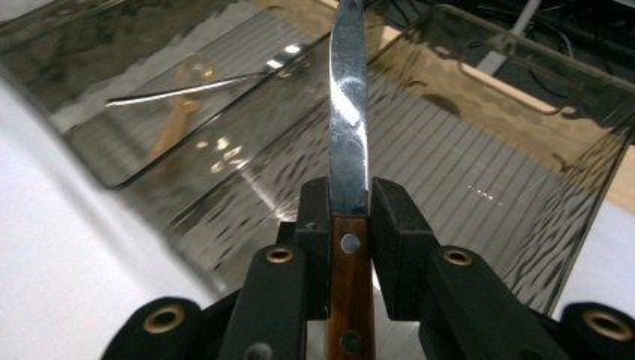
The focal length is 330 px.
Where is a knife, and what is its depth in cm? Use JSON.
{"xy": [349, 324], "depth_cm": 8.2}
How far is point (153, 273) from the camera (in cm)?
21.9
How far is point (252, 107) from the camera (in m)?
0.210
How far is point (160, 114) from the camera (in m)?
0.290
